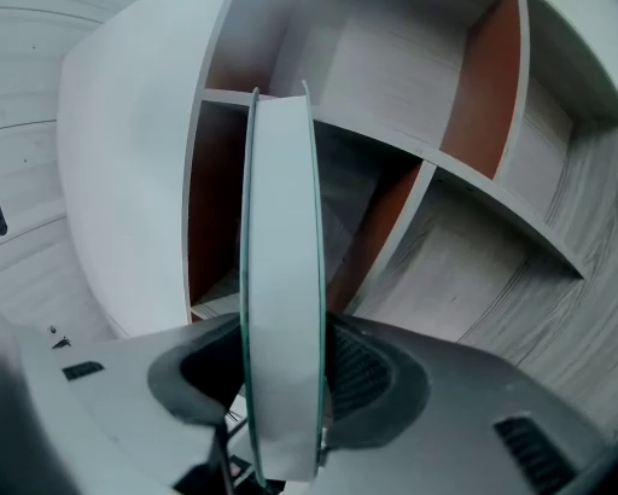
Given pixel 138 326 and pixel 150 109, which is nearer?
pixel 150 109

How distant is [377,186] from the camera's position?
0.811 feet

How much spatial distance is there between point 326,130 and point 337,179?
0.10 metres

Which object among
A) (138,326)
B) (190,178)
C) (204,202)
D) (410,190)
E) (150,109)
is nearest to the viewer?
(410,190)

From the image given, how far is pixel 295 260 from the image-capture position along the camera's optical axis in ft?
0.29

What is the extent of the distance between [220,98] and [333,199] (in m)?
0.20

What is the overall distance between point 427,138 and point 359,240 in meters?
0.17

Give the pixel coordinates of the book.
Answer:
[283, 283]

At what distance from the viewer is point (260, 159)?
0.304 ft

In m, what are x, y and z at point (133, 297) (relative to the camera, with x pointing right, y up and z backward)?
(-0.809, -0.260, -0.625)

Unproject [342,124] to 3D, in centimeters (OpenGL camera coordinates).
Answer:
(2.6, 8.9, -11.7)

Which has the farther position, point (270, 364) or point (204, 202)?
point (204, 202)

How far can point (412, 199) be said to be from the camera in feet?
0.44

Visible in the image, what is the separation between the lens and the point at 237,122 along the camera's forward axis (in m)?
0.19

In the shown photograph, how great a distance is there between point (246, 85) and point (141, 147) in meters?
0.34

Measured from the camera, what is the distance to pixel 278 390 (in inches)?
3.08

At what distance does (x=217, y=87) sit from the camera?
13.0 centimetres

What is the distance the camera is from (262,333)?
0.265 ft
